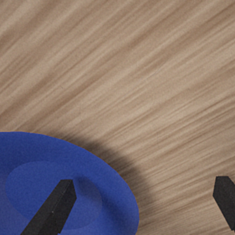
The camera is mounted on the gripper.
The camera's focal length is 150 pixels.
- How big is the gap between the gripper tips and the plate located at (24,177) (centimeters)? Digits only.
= 9.9
